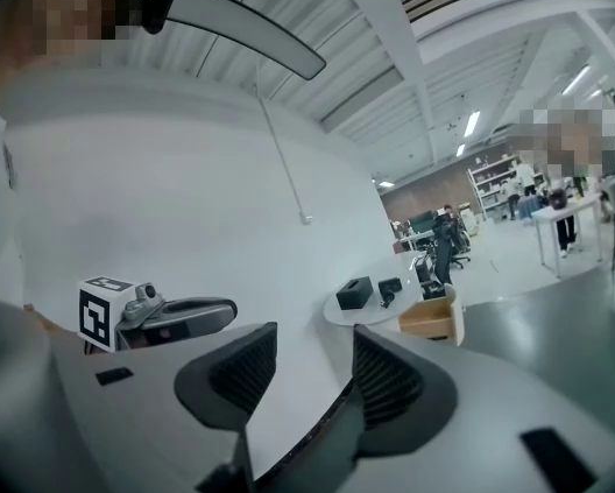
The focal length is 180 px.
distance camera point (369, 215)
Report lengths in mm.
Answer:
2136 millimeters
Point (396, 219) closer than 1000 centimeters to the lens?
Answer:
yes
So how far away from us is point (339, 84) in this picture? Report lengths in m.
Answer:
1.401 meters
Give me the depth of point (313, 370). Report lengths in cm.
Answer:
92.4 centimeters
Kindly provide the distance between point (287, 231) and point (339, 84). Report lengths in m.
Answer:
1.672 meters
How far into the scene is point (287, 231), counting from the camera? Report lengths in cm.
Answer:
109.6 centimeters
